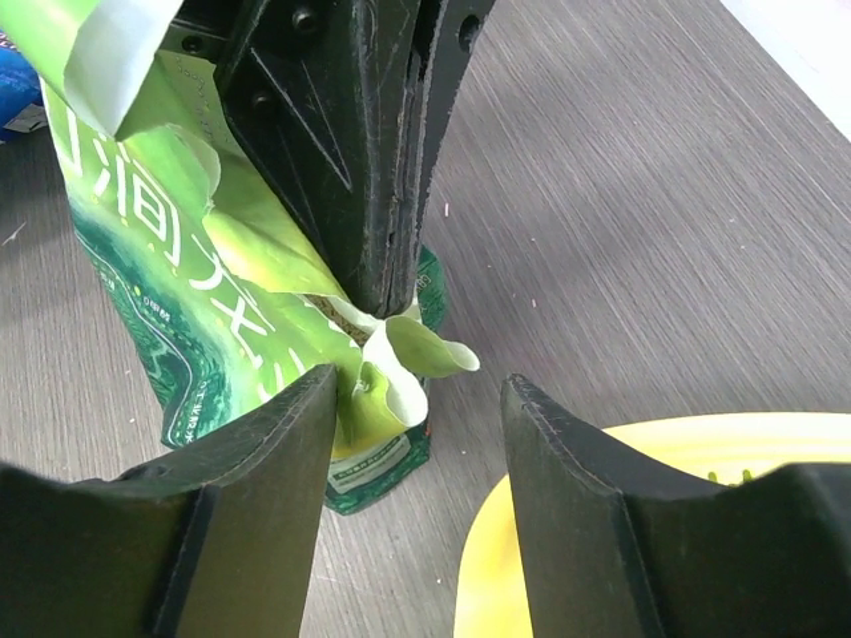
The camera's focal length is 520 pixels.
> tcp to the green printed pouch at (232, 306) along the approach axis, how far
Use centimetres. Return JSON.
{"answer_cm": 3.7}
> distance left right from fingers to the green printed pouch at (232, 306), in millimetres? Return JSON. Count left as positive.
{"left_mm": 65}
